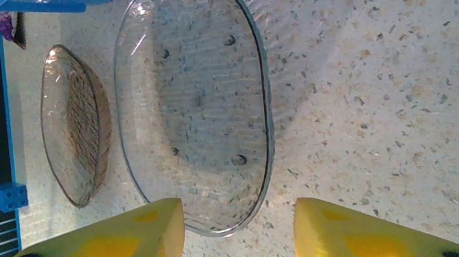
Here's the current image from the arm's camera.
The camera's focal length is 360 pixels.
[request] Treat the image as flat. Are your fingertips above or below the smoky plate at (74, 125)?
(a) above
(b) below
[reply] (b)
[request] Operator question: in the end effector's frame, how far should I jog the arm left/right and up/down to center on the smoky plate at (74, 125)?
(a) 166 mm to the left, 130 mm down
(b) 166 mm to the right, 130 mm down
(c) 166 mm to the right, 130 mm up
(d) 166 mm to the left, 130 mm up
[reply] (a)
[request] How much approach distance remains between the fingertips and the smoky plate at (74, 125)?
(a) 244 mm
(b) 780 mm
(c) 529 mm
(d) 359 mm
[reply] (a)
